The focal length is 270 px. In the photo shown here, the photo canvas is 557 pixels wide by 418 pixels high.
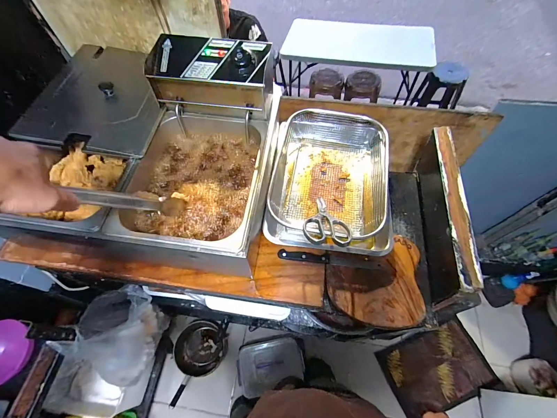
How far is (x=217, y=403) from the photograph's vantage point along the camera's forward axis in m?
1.233

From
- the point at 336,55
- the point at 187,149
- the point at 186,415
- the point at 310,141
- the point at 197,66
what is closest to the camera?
the point at 197,66

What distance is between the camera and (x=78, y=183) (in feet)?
2.031

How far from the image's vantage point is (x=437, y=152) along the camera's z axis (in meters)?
0.610

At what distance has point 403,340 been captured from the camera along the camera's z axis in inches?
53.31

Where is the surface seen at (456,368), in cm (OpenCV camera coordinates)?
(88.5, 79.6, 132.3)

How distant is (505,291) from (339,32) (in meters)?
2.404

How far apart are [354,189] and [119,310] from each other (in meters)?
0.814

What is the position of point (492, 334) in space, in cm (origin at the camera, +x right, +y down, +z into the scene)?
(114.4, 67.1, 141.4)

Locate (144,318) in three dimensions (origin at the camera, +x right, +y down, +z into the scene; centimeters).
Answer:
(-46.7, 38.1, 92.5)

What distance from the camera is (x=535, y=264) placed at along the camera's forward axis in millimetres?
1285

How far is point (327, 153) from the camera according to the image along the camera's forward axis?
77.0cm

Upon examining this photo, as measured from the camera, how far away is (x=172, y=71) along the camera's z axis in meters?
0.564

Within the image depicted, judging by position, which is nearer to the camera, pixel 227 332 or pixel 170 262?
pixel 170 262

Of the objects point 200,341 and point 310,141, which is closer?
point 310,141

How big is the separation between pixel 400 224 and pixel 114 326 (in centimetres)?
90.4

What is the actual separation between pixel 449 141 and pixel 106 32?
0.891 meters

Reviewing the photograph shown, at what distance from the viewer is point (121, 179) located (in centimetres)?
53.3

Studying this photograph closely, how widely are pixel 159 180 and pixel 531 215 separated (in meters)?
1.433

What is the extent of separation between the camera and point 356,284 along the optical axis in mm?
589

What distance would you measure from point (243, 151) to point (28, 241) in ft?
1.816

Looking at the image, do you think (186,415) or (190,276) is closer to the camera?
(190,276)

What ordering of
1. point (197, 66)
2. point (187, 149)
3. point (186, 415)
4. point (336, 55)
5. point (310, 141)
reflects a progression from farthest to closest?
point (336, 55)
point (186, 415)
point (310, 141)
point (187, 149)
point (197, 66)
